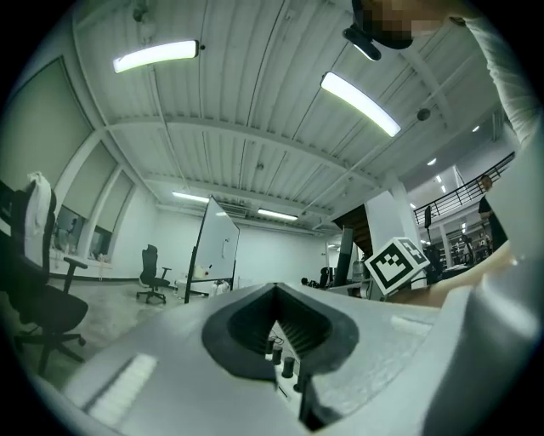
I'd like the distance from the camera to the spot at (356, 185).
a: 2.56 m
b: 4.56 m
a

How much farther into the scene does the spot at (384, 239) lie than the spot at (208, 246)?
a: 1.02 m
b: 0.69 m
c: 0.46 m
a

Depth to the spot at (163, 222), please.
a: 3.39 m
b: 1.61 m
a

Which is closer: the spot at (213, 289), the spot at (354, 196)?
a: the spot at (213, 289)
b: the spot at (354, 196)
a

